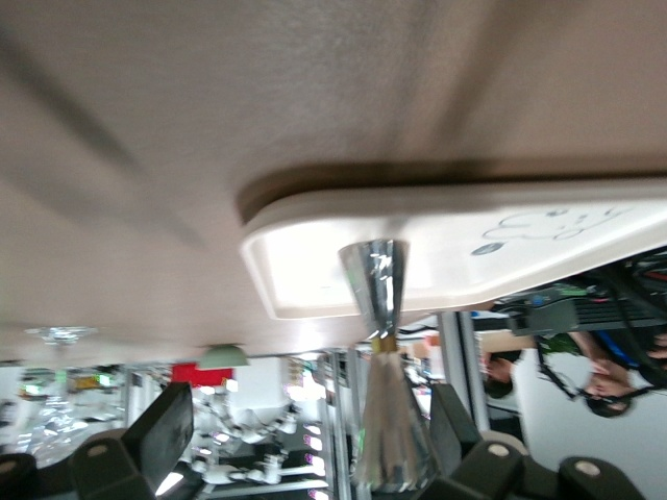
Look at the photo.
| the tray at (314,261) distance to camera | 25cm. |
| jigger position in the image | (380,314) |
